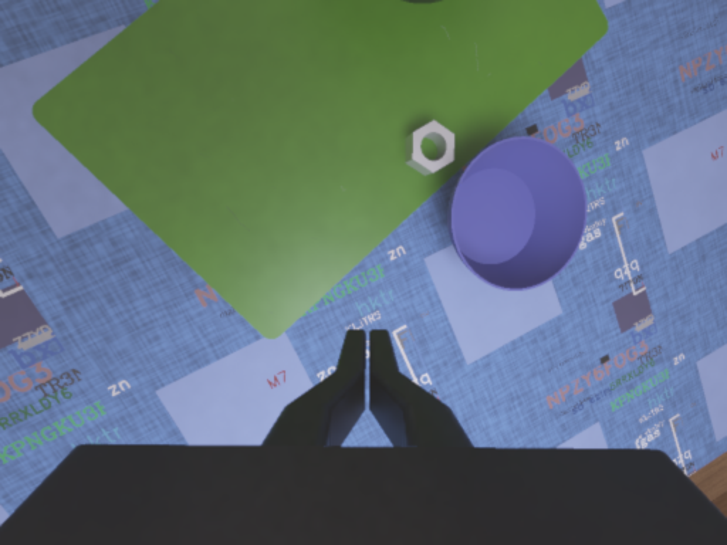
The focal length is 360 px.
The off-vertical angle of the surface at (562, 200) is 21°.
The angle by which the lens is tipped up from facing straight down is 14°.
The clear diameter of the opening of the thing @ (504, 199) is 4.2 in.
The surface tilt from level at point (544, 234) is 66°.
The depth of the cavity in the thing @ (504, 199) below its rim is 1.5 in.
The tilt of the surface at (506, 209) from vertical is 90°.
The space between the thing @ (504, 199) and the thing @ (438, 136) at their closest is 0.5 in.
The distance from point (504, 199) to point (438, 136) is 3.1 in.
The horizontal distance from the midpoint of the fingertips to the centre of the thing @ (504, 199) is 5.8 in.
